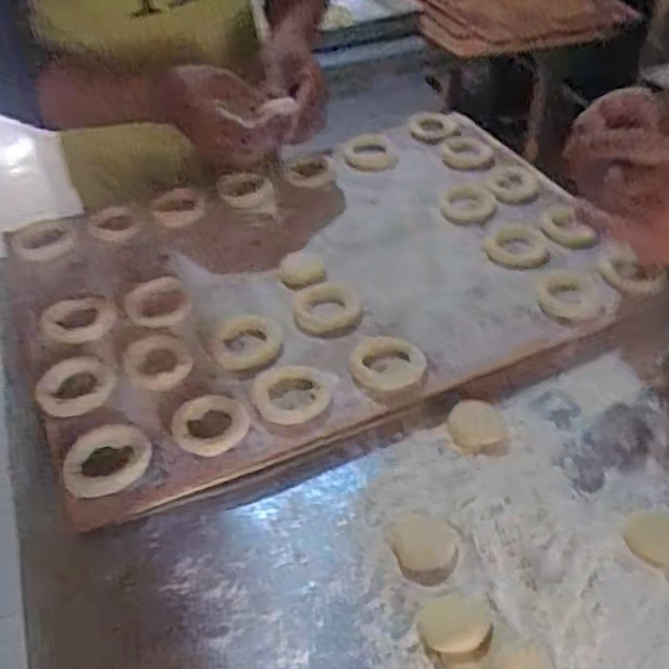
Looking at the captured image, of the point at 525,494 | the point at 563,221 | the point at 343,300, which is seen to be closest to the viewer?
the point at 525,494

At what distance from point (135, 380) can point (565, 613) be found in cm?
38.6

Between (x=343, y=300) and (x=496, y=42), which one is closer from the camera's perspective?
(x=343, y=300)

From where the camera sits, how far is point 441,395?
24.18 inches

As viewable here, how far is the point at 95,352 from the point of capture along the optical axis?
65.9 centimetres

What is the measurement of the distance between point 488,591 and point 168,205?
0.574 metres

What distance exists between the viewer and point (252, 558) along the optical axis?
0.513m

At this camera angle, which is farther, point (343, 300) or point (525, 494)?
point (343, 300)

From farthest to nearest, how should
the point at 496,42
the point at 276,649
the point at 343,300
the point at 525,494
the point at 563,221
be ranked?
1. the point at 496,42
2. the point at 563,221
3. the point at 343,300
4. the point at 525,494
5. the point at 276,649

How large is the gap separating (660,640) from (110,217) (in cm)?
66.3

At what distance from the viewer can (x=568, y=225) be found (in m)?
0.773

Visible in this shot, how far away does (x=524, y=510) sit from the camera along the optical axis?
53.2 centimetres

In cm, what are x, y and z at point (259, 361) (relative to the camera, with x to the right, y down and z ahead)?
(-6.7, 2.4, 63.3)

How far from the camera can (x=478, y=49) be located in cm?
198.1

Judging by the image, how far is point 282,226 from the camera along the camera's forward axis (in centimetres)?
82.7

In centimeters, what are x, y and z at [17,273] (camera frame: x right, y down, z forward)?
(-34.9, -6.7, 77.9)

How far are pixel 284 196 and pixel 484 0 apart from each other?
1.383 m

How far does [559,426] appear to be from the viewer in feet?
1.963

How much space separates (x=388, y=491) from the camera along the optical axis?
1.807 feet

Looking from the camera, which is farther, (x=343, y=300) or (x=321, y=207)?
(x=321, y=207)

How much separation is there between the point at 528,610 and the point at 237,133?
57.2 centimetres

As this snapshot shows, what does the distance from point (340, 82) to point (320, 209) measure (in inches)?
51.19

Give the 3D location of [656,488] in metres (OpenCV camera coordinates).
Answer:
(0.248, 0.119, 0.550)
